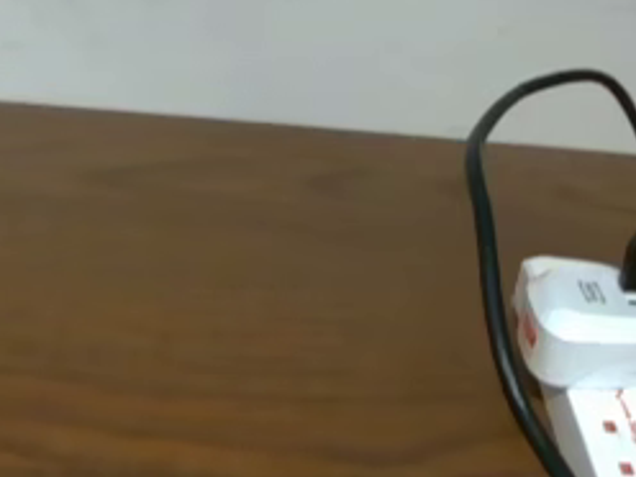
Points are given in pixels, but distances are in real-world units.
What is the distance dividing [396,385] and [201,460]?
0.10 meters

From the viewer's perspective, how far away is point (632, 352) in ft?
1.11

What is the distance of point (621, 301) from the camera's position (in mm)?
346

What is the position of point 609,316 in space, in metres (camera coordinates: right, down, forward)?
(0.121, 0.032, 0.339)

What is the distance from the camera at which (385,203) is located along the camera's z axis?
525 mm

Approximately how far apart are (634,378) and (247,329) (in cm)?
17.8

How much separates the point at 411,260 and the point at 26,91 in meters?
0.33

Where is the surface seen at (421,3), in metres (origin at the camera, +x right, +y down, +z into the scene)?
(0.073, -0.163, 0.580)

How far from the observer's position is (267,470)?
0.33 meters

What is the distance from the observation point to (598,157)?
2.036 ft

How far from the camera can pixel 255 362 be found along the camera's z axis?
1.251 ft

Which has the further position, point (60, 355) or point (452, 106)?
point (452, 106)

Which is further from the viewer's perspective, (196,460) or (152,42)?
(152,42)

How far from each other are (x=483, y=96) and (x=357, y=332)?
10.83 inches

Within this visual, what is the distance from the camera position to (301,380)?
0.37 metres

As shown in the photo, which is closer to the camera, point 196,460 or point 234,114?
point 196,460

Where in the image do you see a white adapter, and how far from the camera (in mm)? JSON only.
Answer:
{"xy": [598, 319], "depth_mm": 338}

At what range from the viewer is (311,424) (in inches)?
13.75

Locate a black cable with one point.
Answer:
(503, 344)
